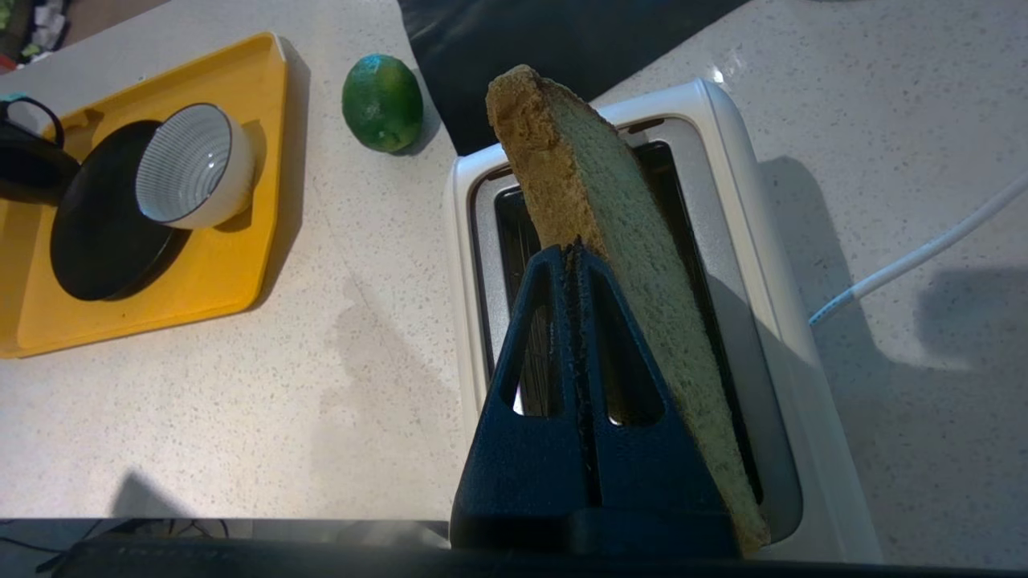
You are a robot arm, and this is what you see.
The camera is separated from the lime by 41.0 centimetres.
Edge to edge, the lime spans 6.3 centimetres.
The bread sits 12.4 centimetres from the camera.
